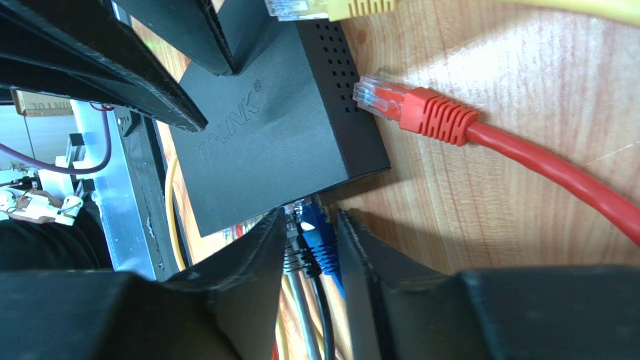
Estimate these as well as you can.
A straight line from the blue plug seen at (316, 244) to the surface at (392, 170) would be five centimetres long.
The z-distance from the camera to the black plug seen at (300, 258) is sixteen centimetres.
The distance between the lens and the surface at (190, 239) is thirty-three centimetres.
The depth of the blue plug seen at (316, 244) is fifteen centimetres.
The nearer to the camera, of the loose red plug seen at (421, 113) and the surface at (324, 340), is the loose red plug seen at (421, 113).
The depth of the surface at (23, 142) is three hundred thirty-eight centimetres.
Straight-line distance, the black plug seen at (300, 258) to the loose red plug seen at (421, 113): nine centimetres.
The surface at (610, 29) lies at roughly seven centimetres from the camera.
